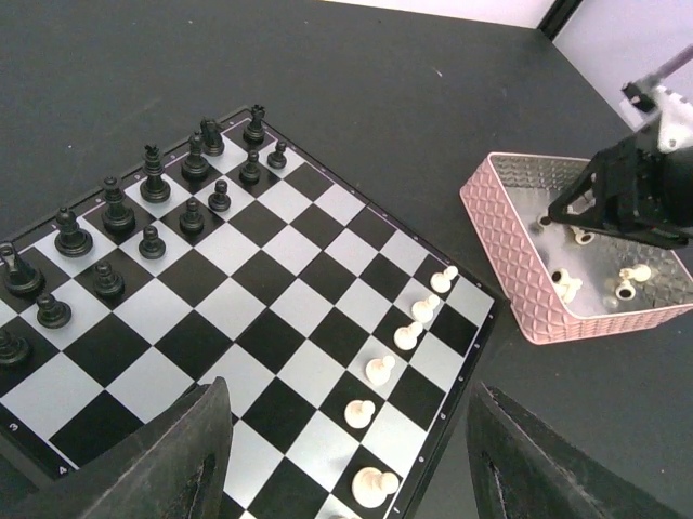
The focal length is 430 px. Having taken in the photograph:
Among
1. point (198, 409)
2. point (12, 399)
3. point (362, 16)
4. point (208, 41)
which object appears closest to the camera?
point (198, 409)

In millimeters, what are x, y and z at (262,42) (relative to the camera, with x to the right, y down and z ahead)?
(-92, -238, 455)

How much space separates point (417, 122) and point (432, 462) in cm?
34.6

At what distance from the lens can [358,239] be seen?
0.33 meters

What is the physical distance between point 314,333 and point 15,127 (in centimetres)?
26.5

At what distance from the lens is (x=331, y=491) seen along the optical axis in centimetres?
22.7

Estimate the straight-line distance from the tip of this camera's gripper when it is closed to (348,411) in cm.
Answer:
16.1

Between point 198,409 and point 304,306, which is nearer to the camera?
point 198,409

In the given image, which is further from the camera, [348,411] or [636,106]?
[636,106]

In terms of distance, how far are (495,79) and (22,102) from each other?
1.760 ft

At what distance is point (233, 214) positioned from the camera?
0.30m

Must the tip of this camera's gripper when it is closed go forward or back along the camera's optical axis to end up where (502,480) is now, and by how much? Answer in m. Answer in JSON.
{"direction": "back", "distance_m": 0.020}

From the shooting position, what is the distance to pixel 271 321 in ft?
0.88

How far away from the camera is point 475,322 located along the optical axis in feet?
1.05

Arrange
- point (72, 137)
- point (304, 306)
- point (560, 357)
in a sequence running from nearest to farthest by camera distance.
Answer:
point (304, 306)
point (72, 137)
point (560, 357)

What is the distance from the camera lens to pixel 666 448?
13.09 inches

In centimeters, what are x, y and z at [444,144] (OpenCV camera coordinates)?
(10.4, -12.8, 45.7)

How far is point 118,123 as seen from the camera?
33.5 cm

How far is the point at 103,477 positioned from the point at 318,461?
196mm

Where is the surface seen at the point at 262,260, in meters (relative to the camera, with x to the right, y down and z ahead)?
(-0.058, -0.002, 0.290)

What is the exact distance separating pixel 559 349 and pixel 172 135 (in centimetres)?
36.7

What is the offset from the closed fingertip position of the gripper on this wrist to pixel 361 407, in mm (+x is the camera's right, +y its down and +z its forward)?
(7, 51, 150)

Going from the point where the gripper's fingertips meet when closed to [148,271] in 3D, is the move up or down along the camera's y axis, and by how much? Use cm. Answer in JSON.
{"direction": "up", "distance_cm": 2.7}

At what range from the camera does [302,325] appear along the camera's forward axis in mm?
274

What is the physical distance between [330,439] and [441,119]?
0.38m

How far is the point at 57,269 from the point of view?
24.3 centimetres

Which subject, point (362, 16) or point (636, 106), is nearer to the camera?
point (636, 106)
